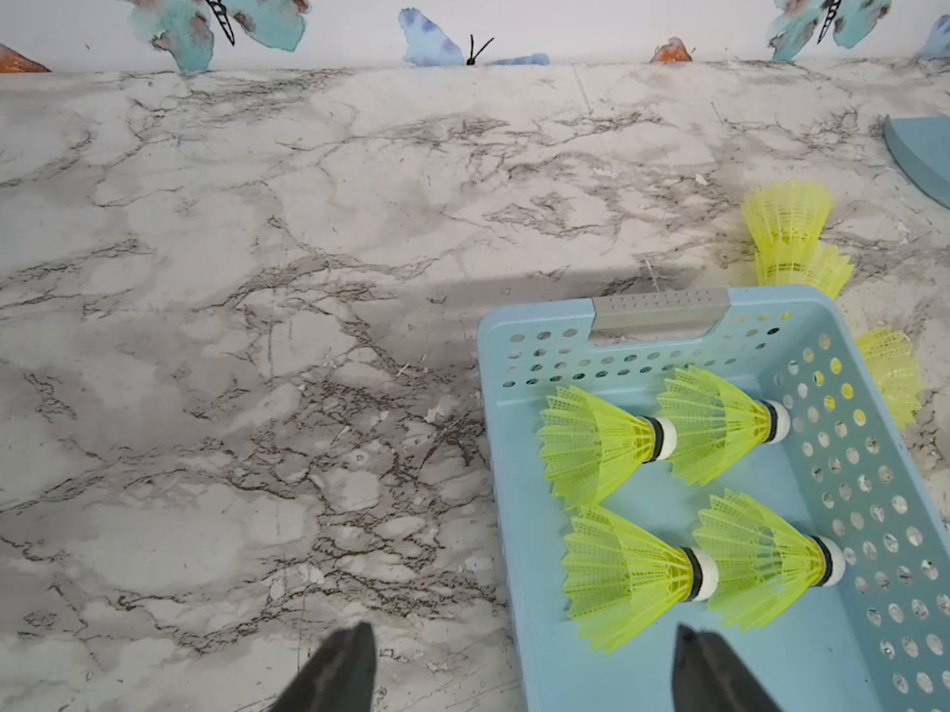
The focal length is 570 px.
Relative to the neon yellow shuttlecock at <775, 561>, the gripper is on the left.
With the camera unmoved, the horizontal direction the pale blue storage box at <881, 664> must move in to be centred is left.
